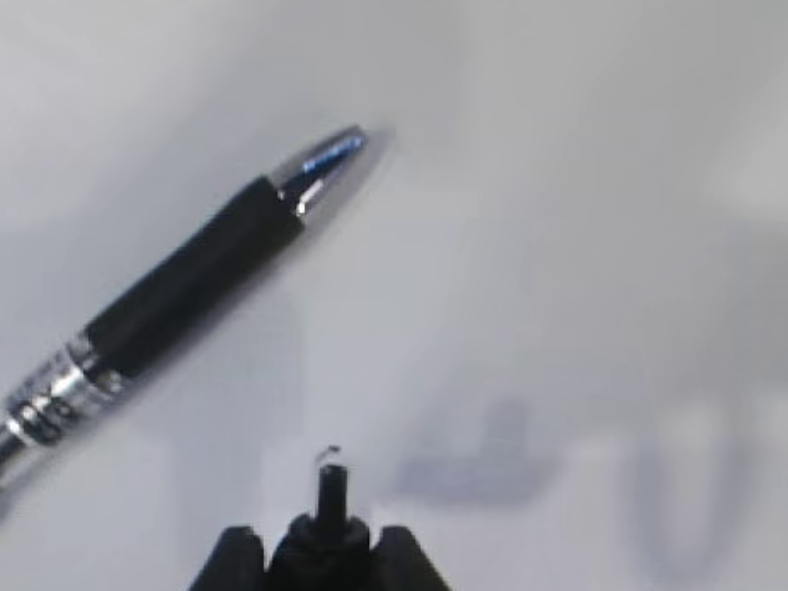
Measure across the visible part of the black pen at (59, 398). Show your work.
Actual size ≈ 1.1 cm
Edges: (34, 371), (82, 422)
Size in pixels = √((82 - 34)² + (422 - 371)²) = 70 px
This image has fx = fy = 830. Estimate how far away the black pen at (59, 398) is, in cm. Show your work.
Distance = focal length × actual size / size in pixels = 830 × 1.1 / 70 = 13.0 cm
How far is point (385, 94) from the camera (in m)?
0.132
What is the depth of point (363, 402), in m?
0.144
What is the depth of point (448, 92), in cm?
13.2
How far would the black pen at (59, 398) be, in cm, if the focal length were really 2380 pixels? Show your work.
Distance = focal length × actual size / size in pixels = 2380 × 1.1 / 70 = 37.4 cm
